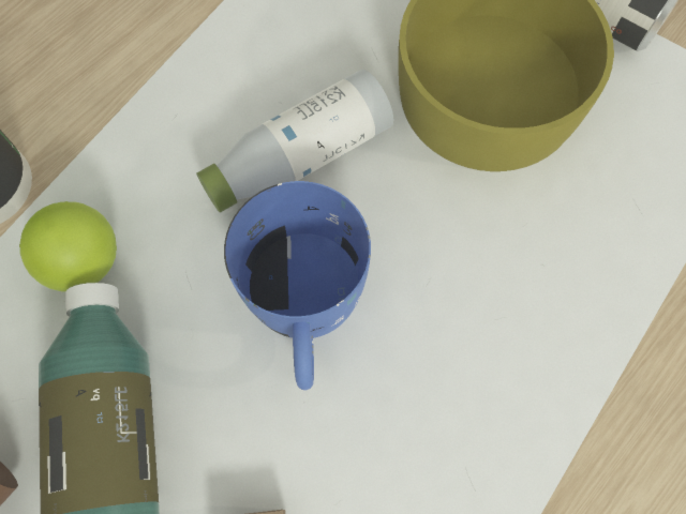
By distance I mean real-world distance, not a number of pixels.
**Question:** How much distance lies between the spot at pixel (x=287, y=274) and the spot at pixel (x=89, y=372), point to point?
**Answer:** 5 inches

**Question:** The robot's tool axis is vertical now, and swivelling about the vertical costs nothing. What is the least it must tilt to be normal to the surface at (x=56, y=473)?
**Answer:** 27 degrees

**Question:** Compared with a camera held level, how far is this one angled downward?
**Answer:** 69 degrees

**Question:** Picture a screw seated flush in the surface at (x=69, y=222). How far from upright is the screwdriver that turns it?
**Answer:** 22 degrees

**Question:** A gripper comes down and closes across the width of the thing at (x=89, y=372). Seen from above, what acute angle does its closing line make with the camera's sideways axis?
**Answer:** 8 degrees

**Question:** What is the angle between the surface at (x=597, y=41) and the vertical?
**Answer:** 2 degrees

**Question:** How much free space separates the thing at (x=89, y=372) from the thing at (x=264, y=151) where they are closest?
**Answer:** 3 inches

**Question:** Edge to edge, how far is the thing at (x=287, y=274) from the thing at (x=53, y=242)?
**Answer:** 3 inches

